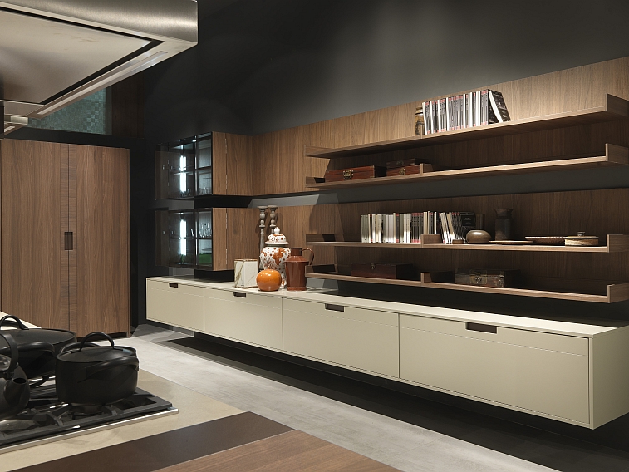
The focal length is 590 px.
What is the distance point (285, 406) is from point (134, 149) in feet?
14.3

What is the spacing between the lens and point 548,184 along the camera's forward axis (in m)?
3.39

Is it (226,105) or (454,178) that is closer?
(454,178)

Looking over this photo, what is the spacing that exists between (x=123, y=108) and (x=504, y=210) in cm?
513

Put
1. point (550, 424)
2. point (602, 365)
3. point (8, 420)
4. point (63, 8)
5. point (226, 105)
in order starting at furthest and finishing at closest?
1. point (226, 105)
2. point (550, 424)
3. point (602, 365)
4. point (8, 420)
5. point (63, 8)

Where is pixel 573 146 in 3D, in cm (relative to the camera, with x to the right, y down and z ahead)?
(142, -49, 325)

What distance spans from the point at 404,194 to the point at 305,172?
3.45 feet

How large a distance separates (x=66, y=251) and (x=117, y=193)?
31.8 inches

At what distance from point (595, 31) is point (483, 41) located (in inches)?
26.9

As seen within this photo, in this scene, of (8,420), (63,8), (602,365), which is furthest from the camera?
(602,365)

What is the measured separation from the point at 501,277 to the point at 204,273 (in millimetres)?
3633

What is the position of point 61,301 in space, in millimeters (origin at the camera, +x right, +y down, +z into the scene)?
(-2580, 666, 5940)

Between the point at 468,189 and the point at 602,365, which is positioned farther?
the point at 468,189

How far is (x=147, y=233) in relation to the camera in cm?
713

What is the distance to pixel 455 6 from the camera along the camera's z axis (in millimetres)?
3830

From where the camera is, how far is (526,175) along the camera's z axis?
3.50m

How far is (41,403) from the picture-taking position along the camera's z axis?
1.33 m

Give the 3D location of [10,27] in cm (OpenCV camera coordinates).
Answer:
(-54, -37, 104)

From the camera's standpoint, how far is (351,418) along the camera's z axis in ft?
12.0

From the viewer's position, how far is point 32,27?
1.04 m

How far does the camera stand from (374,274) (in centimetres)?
409

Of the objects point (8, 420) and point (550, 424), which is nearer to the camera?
point (8, 420)

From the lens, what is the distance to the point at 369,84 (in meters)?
4.42
